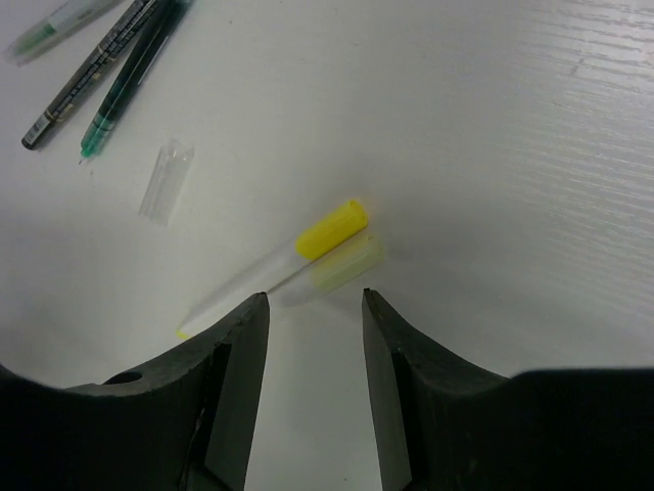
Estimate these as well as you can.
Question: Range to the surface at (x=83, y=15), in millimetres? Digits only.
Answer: 204

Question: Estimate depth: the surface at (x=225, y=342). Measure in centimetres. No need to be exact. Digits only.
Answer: 10

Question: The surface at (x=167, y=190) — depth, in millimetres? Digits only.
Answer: 207

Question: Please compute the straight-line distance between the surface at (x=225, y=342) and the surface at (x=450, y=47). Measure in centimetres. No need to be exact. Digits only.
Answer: 12

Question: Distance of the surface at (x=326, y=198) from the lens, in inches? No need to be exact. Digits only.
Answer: 7

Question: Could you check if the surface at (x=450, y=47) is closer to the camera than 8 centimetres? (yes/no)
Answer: no

